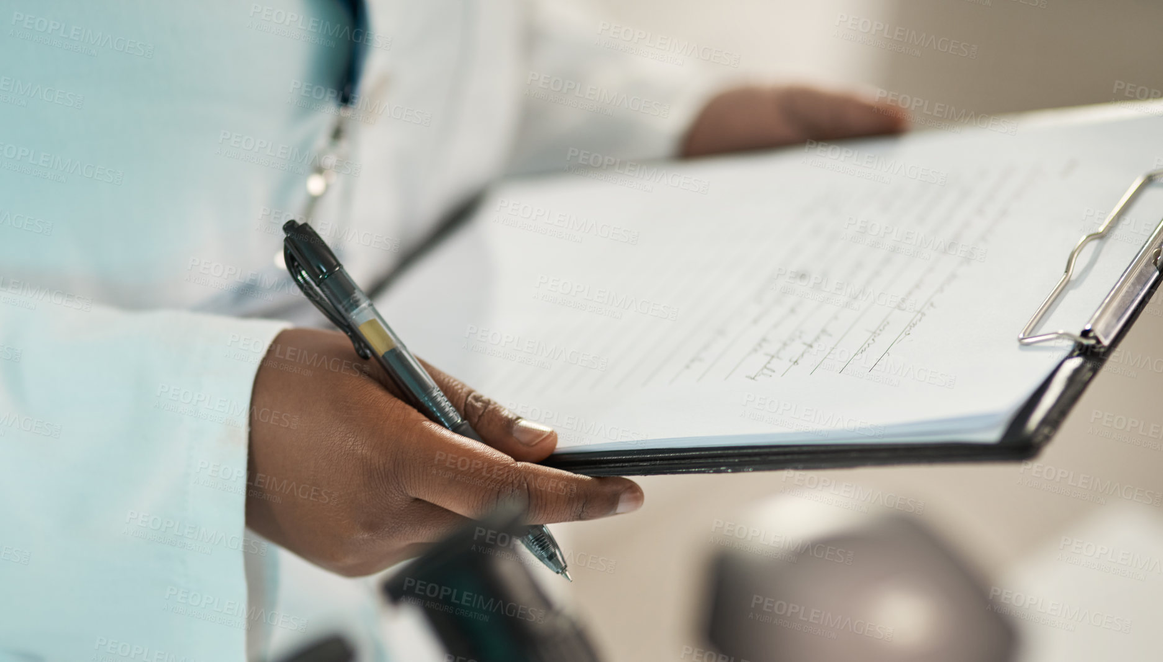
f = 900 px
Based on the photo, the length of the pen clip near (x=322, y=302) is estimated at 1.7 in.
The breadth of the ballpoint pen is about 0.5 in.
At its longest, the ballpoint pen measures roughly 5.3 in.
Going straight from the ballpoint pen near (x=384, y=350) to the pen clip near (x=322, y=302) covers 1.0 in.
